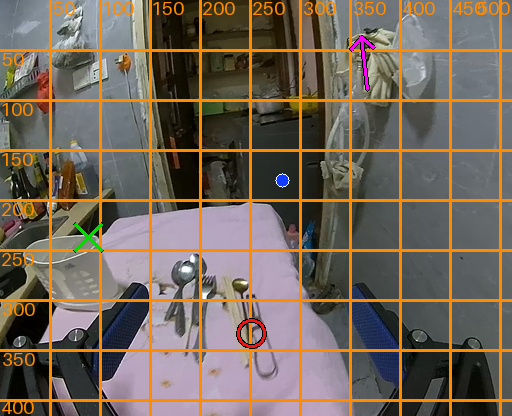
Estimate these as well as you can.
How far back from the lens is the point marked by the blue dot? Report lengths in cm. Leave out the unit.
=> 134.8
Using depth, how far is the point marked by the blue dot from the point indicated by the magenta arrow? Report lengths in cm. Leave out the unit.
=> 91.7
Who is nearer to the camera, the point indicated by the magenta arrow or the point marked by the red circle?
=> point marked by the red circle
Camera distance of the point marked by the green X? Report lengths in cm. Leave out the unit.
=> 32.1
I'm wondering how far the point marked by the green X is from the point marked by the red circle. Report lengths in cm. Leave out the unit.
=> 30.7
